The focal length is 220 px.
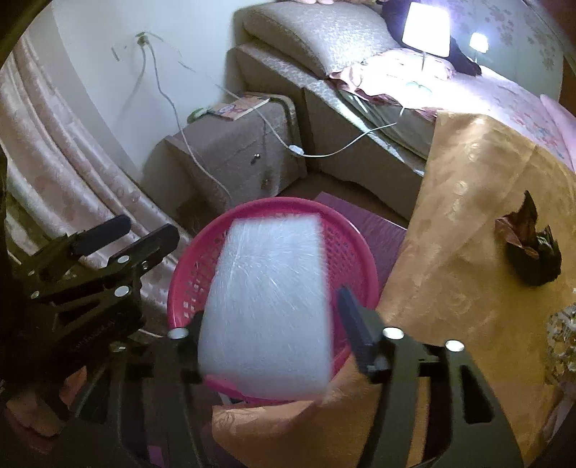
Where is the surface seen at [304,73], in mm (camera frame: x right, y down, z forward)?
(72, -652, 710)

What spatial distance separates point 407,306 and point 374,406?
5.8 centimetres

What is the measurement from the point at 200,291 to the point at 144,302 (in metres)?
0.419

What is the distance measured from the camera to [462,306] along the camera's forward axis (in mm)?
94

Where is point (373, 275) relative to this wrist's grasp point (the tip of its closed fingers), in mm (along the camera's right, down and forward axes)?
(73, -3, 47)

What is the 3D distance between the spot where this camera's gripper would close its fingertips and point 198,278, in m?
0.157

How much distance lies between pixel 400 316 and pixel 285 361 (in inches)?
2.90

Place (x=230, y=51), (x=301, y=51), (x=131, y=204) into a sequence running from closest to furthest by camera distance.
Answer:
1. (x=131, y=204)
2. (x=301, y=51)
3. (x=230, y=51)

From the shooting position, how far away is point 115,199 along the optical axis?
1.662 ft

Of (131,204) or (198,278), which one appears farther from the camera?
(131,204)

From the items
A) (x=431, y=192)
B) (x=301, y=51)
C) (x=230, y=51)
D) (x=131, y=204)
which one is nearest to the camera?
(x=431, y=192)

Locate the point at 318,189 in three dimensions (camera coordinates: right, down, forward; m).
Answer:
(0.149, -0.219, 1.003)

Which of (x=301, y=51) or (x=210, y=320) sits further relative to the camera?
(x=301, y=51)

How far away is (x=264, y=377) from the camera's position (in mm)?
65

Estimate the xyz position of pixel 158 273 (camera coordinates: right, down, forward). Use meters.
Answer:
(-0.402, 0.115, 0.611)

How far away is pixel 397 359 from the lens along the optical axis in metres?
0.059

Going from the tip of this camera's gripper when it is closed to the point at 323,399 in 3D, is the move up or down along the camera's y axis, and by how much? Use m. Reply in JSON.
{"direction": "down", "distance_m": 0.048}

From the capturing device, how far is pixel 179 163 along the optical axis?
0.880 meters

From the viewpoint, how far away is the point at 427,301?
104 millimetres

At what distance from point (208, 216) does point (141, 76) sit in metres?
0.761

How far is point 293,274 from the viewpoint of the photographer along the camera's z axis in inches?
4.00

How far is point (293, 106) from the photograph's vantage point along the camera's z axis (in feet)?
2.493

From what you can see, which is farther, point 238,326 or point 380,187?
point 380,187

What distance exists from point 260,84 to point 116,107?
64.0 centimetres

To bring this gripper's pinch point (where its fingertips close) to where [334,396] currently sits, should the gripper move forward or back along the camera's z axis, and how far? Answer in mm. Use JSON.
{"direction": "back", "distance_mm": 40}

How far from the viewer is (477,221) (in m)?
0.118

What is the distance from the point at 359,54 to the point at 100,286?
1.138 metres
